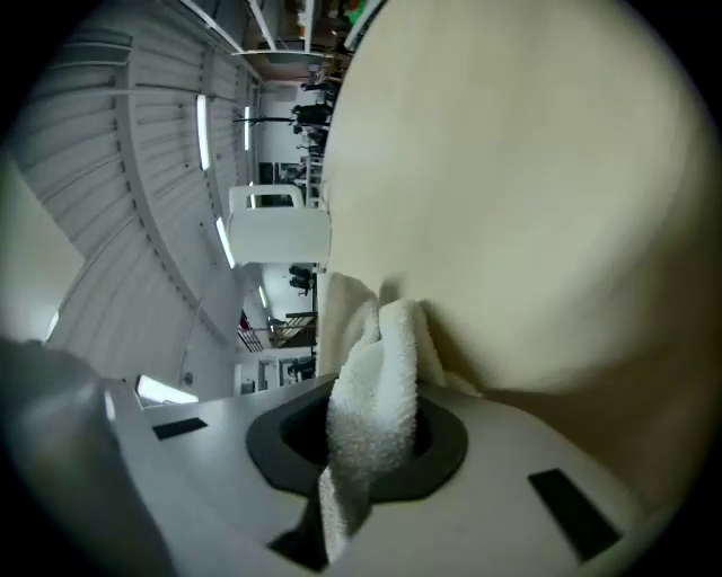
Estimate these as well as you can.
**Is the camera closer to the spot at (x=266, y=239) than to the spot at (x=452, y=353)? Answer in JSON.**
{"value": false}

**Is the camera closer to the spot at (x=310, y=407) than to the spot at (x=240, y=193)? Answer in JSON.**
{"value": true}

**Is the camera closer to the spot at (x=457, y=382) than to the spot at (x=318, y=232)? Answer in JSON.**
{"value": true}

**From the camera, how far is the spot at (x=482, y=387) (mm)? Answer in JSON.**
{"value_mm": 66}

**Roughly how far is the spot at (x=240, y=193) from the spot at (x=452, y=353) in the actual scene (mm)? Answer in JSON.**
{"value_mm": 467}

